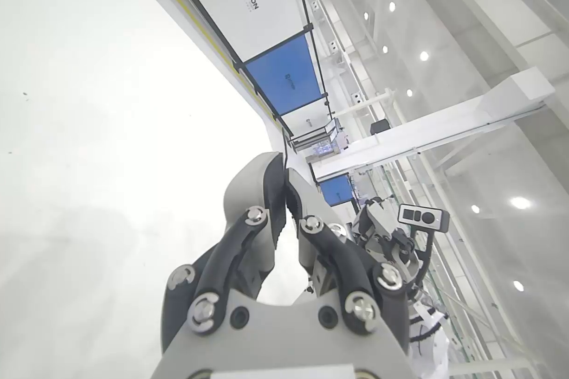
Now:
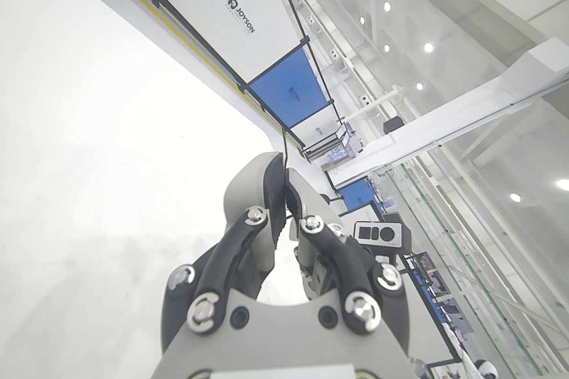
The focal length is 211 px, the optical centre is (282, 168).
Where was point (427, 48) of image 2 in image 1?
[423, 56]
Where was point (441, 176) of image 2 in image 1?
[415, 182]
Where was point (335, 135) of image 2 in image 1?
[324, 129]
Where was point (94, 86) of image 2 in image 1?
[112, 53]
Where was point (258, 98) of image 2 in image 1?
[252, 79]
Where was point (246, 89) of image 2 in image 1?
[241, 68]
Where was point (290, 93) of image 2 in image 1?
[286, 79]
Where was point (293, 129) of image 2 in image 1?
[283, 117]
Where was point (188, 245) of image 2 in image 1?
[193, 223]
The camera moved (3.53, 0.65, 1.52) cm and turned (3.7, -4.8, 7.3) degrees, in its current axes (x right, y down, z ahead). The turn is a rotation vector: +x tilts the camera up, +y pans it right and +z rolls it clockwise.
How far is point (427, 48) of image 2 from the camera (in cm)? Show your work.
Match in image 1: (423, 56)
Lens distortion: small
Without the rotation = (423, 56) rotated by (-3.7, 4.8, -7.3) degrees = (429, 49)
Disparity in x = 429 - 427 = 2 px, too small to triangulate
Estimated depth ≈ 379.2 cm
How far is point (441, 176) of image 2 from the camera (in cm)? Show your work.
Match in image 1: (415, 182)
Lens distortion: small
Without the rotation = (415, 182) rotated by (-3.7, 4.8, -7.3) degrees = (443, 178)
Disparity in x = 443 - 441 = 2 px, too small to triangulate
Estimated depth ≈ 458.5 cm
